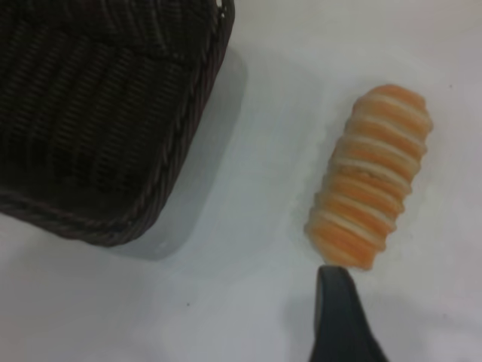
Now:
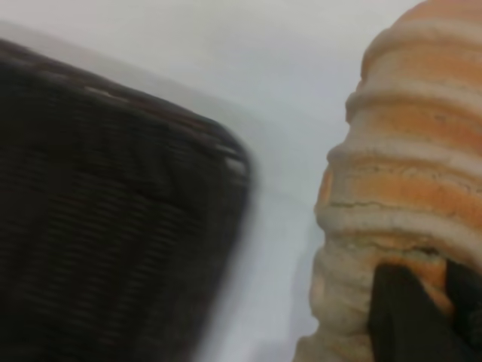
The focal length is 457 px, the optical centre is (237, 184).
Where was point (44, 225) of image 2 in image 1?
[67, 92]
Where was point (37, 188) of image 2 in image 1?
[57, 63]
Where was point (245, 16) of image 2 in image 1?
out of view
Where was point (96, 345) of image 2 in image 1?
[123, 177]
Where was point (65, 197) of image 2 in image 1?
[81, 68]
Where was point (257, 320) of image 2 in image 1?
[250, 149]
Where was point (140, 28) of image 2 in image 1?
out of view
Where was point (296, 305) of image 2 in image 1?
[280, 135]
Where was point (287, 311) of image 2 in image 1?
[273, 140]
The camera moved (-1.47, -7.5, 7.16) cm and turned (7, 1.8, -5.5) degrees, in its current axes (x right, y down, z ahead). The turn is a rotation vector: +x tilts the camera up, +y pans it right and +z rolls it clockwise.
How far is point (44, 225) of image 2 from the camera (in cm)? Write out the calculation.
In image 1: (67, 92)
Lens distortion: small
With the camera's turn undone = (67, 92) rotated by (-7, -1.8, 5.5) degrees = (61, 132)
Shift in y = 132 - 225 = -93 px
Pixels from centre = 132 - 184 = -52 px
Depth = (focal length * move down - pixels from centre * move ahead) / shift = (457 * (-7.5) - (-52) * 7.16) / (-93) = (-3427.5 - (-372.32)) / (-93) = -3055.18 / (-93) = 32.9 cm
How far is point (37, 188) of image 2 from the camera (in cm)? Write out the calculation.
In image 1: (57, 63)
Lens distortion: small
With the camera's turn undone = (57, 63) rotated by (-7, -1.8, 5.5) degrees = (55, 103)
Shift in y = 103 - 188 = -85 px
Pixels from centre = 103 - 184 = -81 px
Depth = (focal length * move down - pixels from centre * move ahead) / shift = (457 * (-7.5) - (-81) * 7.16) / (-85) = (-3427.5 - (-579.96)) / (-85) = -2847.54 / (-85) = 33.5 cm
